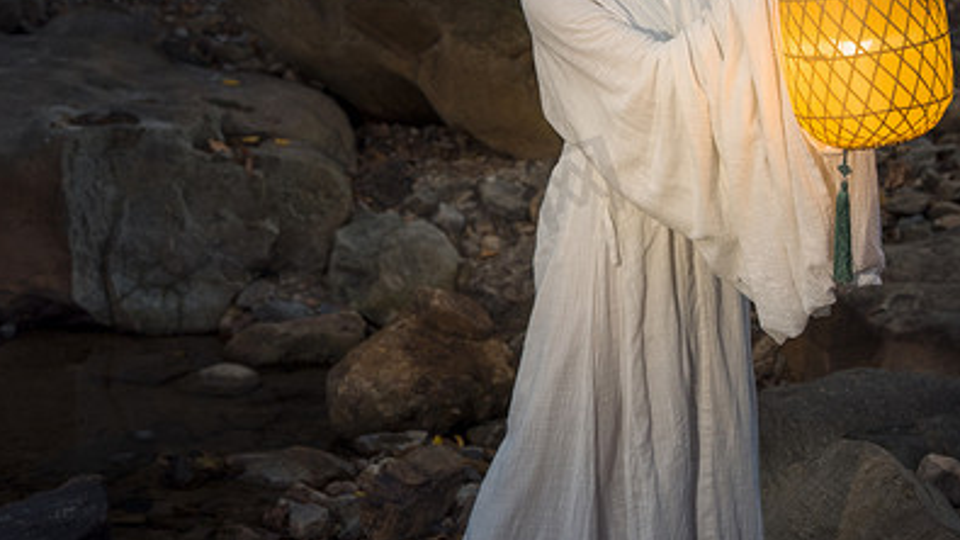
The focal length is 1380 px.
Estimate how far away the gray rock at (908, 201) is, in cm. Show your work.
Opposite edges: (881, 201), (930, 201)
Physical size: about 21.9 cm
Size in the image = 930 - 881 = 49 px
Depth = focal length * physical size / size in the image = 1380 * 21.9 / 49 = 616.8 cm
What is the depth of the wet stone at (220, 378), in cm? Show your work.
Opposite edges: (189, 380), (260, 379)
Physical size: about 29.8 cm
Size in the image = sqrt((260 - 189)^2 + (380 - 379)^2) = 71 px
Depth = focal length * physical size / size in the image = 1380 * 29.8 / 71 = 579.2 cm
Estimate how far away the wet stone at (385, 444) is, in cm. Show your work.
Opposite edges: (352, 447), (428, 437)
Physical size: about 28.8 cm
Size in the image = sqrt((428 - 352)^2 + (447 - 437)^2) = 77 px
Depth = focal length * physical size / size in the image = 1380 * 28.8 / 77 = 516.2 cm
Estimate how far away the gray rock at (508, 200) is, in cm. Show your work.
Opposite edges: (477, 192), (532, 192)
Physical size: about 27.4 cm
Size in the image = 532 - 477 = 55 px
Depth = focal length * physical size / size in the image = 1380 * 27.4 / 55 = 687.5 cm
